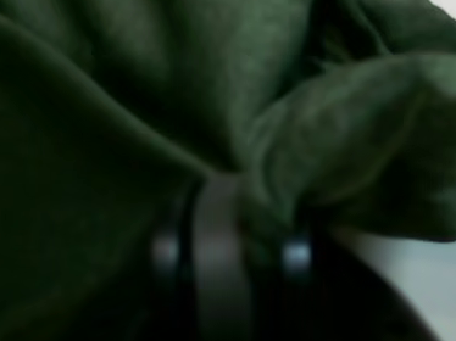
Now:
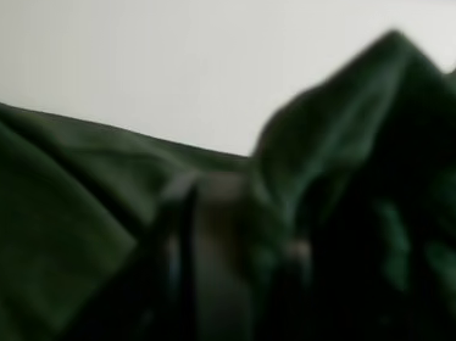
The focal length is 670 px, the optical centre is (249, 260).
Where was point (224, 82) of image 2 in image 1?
out of view
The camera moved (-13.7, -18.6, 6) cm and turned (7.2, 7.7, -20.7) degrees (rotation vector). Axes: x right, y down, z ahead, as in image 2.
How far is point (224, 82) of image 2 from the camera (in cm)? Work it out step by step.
Match in image 1: out of view, so can't triangulate
Estimated depth ≈ 30.0 cm
